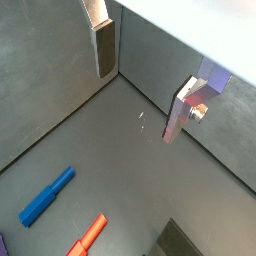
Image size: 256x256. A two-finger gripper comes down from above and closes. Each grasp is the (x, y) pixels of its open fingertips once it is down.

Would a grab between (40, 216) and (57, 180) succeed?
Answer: No

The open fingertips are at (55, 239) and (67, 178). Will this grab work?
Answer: No

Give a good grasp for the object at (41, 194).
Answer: [[40, 186], [59, 209]]

